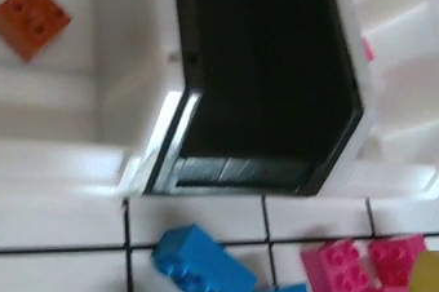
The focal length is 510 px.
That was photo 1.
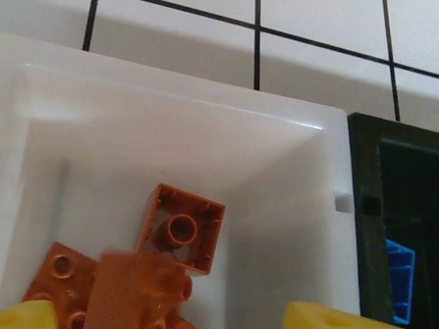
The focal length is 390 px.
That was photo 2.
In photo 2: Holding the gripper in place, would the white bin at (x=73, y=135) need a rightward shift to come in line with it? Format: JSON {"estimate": true}
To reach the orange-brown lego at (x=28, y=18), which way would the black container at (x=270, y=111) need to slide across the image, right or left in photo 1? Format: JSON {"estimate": "left"}
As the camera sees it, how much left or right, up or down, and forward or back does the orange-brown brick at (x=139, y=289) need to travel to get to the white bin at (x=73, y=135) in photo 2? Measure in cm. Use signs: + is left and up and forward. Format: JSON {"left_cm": 2.6, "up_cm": 5.9, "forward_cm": 0.6}
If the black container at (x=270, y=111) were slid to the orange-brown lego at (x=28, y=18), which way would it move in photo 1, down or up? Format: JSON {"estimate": "up"}
